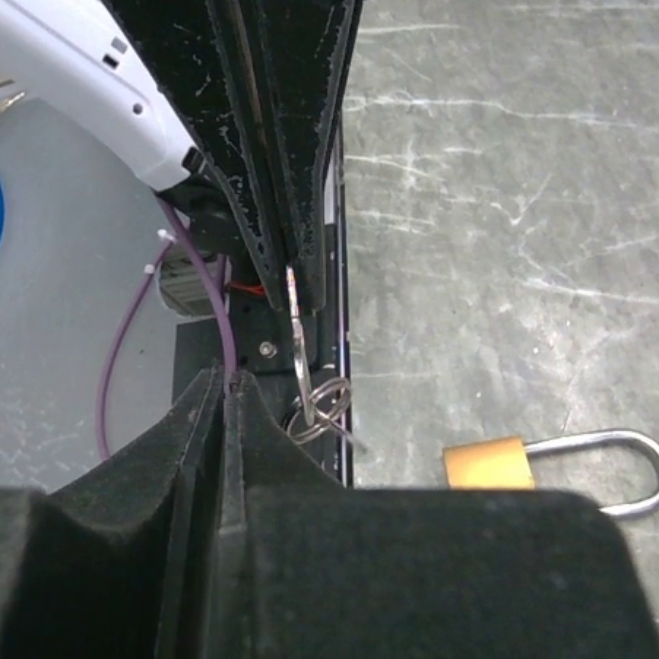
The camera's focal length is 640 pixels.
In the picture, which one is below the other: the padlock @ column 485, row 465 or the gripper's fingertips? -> In the picture, the padlock @ column 485, row 465 is below the gripper's fingertips.
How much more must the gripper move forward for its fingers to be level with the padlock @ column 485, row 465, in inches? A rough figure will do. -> 3 inches more.
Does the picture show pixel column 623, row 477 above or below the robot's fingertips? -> Pixel column 623, row 477 appears below the robot's fingertips in the picture.
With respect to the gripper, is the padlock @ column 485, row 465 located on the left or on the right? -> Hmm, right.
